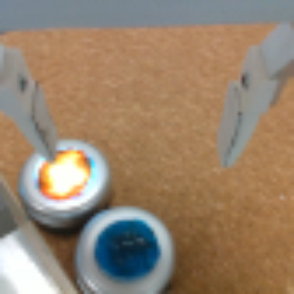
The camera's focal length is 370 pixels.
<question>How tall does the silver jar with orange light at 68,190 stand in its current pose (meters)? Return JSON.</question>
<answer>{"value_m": 0.042}</answer>
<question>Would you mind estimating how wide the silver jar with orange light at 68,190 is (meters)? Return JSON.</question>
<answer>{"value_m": 0.062}</answer>
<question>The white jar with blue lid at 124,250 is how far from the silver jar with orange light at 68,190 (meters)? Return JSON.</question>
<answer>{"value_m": 0.062}</answer>
